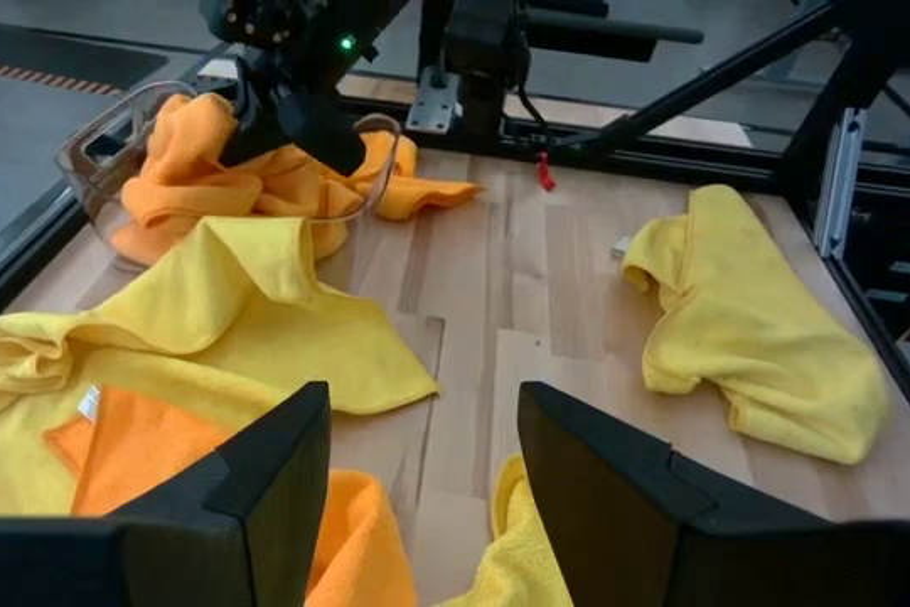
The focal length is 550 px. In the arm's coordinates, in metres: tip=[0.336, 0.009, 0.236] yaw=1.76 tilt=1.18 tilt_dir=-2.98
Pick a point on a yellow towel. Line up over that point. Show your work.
Yellow towel: at (749, 336)
Going straight down, the gripper lands: below the picture
Error right in the picture: about 0.284 m
Error up in the picture: about 0.221 m
Picture right, in the arm's axes = (cos(yaw), sin(yaw)) = (cos(1.76), sin(1.76)) = (-0.188, 0.982)
Picture up, in the arm's axes = (-sin(yaw), cos(yaw)) = (-0.982, -0.188)
Move = error right * picture right + error up * picture up = 0.284 * (-0.188, 0.982) + 0.221 * (-0.982, -0.188) = (-0.270, 0.237) m
Target = tip + move = (0.336, 0.009) + (-0.270, 0.237) = (0.066, 0.246) m
Distance to move = sqrt((-0.270)^2 + 0.237^2) = 0.359 m
Already lined up (within 0.02 m)? 0.359 >= 0.02, so no
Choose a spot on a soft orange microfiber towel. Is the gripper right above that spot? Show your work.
Soft orange microfiber towel: at (123, 452)
Going straight down, the gripper lands: below the picture
Error right in the picture: about -0.159 m
Error up in the picture: about 0.125 m
Picture right, in the arm's axes = (cos(yaw), sin(yaw)) = (cos(1.76), sin(1.76)) = (-0.188, 0.982)
Picture up, in the arm's axes = (-sin(yaw), cos(yaw)) = (-0.982, -0.188)
Move = error right * picture right + error up * picture up = -0.159 * (-0.188, 0.982) + 0.125 * (-0.982, -0.188) = (-0.093, -0.180) m
Target = tip + move = (0.336, 0.009) + (-0.093, -0.180) = (0.243, -0.171) m
Distance to move = sqrt((-0.093)^2 + (-0.180)^2) = 0.203 m
Lined up (within 0.02 m)? 0.203 >= 0.02, so no
